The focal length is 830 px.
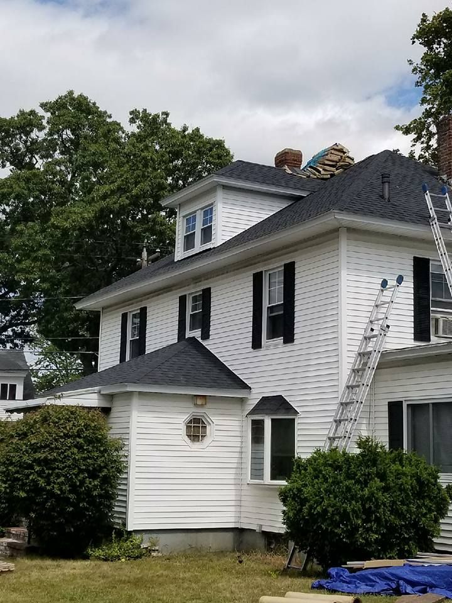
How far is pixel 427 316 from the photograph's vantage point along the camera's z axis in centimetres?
1611

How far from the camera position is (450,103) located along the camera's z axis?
92.8 ft

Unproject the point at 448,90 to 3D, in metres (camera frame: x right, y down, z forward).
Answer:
(7.66, -7.27, 28.42)

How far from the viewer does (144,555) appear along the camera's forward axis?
1590cm

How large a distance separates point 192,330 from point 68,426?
5.15 metres

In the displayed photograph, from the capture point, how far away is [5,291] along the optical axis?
47.1 m

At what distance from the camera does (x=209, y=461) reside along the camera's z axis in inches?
686

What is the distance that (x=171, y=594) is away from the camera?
11672 mm

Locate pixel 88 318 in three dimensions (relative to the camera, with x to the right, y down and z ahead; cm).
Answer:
(-657, 83, 3956)

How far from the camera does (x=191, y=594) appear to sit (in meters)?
11.7

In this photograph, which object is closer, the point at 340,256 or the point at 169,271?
the point at 340,256

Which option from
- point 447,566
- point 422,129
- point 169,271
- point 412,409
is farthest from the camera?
point 422,129

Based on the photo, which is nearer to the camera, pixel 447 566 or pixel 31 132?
pixel 447 566

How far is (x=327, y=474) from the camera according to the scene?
1268 centimetres

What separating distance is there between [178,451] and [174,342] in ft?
15.3

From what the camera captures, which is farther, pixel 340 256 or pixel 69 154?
pixel 69 154

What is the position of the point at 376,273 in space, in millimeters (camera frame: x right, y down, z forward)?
(2902, -537, 15875)

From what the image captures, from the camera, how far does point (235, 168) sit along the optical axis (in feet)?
70.5

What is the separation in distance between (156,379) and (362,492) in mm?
6022

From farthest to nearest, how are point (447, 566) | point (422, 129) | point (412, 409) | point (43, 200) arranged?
point (43, 200)
point (422, 129)
point (412, 409)
point (447, 566)

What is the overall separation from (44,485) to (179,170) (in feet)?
82.2

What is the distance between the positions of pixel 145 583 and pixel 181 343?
25.2 feet

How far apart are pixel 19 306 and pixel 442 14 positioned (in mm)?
27704
